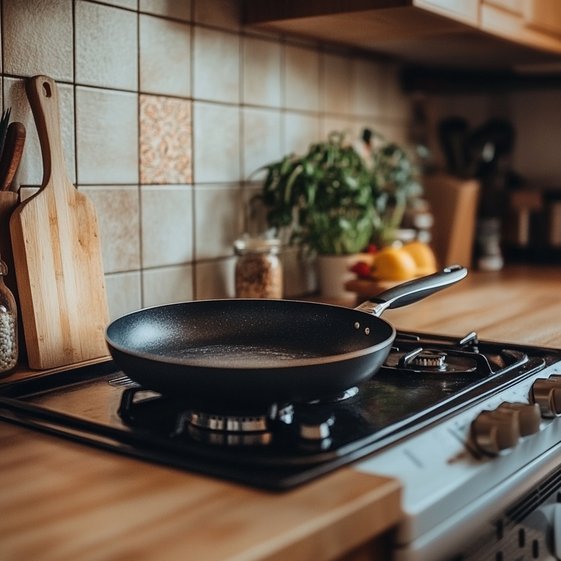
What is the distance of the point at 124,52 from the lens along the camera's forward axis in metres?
1.22

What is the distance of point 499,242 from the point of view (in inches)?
87.4

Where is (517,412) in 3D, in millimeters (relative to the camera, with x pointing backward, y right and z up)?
(-791, 242, -135)

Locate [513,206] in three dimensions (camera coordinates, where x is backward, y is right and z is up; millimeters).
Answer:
(-2211, 663, 211)

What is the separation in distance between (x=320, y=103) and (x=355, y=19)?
0.32m

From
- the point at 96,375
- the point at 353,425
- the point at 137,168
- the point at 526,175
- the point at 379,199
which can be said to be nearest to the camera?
the point at 353,425

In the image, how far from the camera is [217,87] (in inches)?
55.8

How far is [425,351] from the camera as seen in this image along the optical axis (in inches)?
42.1

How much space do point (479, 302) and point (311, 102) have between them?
1.83 feet

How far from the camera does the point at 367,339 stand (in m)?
0.99

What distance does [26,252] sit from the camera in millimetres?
995

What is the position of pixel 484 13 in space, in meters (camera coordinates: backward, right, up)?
(-1.52, 0.40, 0.52)

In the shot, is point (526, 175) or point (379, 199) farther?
point (526, 175)

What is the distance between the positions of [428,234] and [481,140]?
43 centimetres

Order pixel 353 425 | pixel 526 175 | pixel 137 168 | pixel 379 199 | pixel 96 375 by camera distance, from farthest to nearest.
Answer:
pixel 526 175
pixel 379 199
pixel 137 168
pixel 96 375
pixel 353 425

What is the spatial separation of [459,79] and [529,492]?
4.81 ft

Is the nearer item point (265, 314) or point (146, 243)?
point (265, 314)

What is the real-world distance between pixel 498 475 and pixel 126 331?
0.47m

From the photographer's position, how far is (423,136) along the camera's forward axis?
7.13ft

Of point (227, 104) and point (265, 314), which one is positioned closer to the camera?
point (265, 314)

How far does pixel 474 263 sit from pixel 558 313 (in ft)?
2.33

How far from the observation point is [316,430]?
2.38 ft

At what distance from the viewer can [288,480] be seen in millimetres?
630
